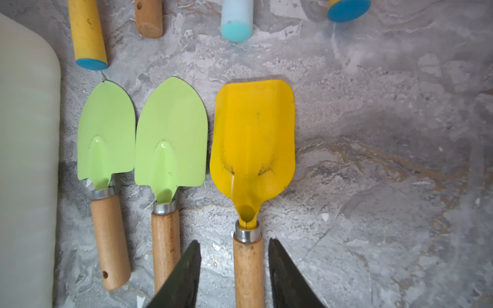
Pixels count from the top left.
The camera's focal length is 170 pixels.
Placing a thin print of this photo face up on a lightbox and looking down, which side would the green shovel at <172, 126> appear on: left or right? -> left
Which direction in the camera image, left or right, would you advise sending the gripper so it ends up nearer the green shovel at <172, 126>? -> left
